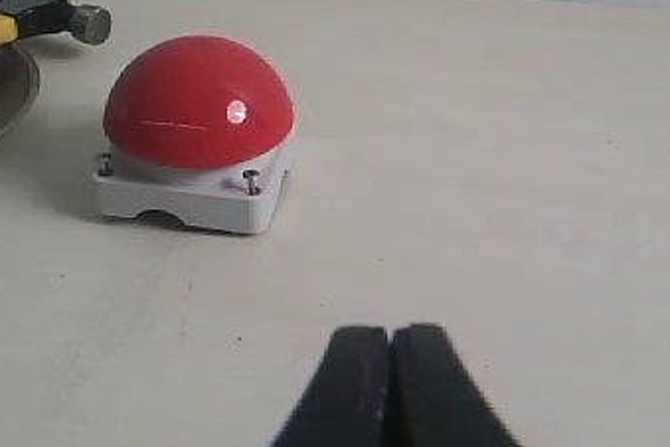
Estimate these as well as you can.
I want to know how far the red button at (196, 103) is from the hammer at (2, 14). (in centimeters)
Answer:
18.8
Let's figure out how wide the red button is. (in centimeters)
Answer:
8.7
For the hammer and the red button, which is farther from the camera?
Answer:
hammer
